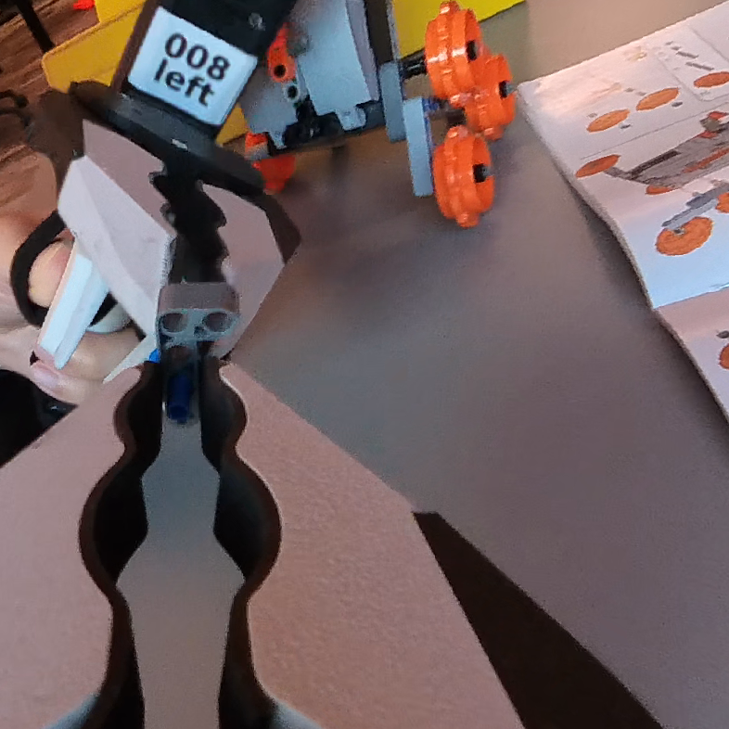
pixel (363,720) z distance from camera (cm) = 7
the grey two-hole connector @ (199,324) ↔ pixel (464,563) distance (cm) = 7
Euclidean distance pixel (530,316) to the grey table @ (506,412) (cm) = 5
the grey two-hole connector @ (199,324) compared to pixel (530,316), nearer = grey two-hole connector @ (199,324)
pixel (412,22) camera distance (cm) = 48
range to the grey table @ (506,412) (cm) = 26
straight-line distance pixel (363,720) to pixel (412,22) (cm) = 47
